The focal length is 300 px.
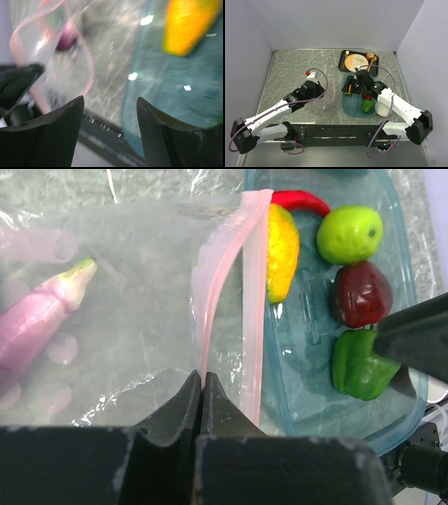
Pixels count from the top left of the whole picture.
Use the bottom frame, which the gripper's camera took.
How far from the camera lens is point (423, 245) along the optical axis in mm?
568

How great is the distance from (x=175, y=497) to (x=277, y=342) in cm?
32.8

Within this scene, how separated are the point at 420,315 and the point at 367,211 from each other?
0.217 m

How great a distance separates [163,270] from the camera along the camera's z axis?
31.7 centimetres

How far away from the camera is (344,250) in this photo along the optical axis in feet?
1.244

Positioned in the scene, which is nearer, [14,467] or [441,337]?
[14,467]

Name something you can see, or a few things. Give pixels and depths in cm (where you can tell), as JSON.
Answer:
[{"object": "pale pink zipper", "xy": [208, 303]}, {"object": "green round fruit", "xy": [349, 233], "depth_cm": 36.8}, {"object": "tray", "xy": [301, 409], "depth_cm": 38.8}, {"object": "green pepper", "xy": [361, 365], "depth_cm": 37.0}, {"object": "purple eggplant", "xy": [22, 338]}, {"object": "red chili", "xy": [301, 198], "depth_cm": 38.5}]

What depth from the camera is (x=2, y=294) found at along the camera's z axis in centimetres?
24.7

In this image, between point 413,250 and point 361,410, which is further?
point 413,250

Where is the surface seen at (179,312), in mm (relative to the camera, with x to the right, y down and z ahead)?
(-48, -26, 321)

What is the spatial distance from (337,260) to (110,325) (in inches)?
11.73

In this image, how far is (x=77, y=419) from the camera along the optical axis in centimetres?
26.5

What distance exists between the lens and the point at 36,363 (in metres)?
0.254

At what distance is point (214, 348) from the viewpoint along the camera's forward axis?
337mm

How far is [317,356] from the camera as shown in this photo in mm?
408

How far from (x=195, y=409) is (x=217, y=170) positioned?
1.141 ft

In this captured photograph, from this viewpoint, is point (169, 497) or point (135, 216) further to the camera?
point (135, 216)

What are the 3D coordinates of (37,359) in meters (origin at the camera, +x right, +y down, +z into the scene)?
(-0.164, 0.020, 0.254)
